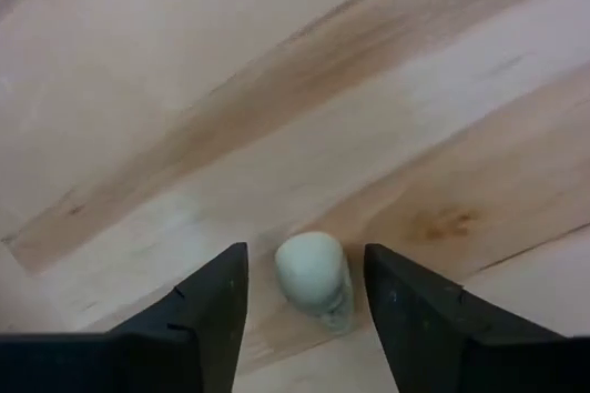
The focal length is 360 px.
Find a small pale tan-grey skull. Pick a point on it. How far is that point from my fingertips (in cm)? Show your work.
Where the fingertips would meet: at (308, 259), depth ≈ 11.0 cm
Small pale tan-grey skull: at (315, 274), depth ≈ 10.3 cm
Forward = object depth − fingertip depth = 10.3 − 11.0 = -0.7 cm
Right of the fingertips ≈ 0.1 cm
Down from the fingertips ≈ 0.3 cm
Distance = √(forward² + right² + down²) = √((-0.7)² + 0.1² + 0.3²) = 0.8 cm
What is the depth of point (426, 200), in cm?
10.6
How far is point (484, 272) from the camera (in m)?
0.110
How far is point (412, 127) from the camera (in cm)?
10.0
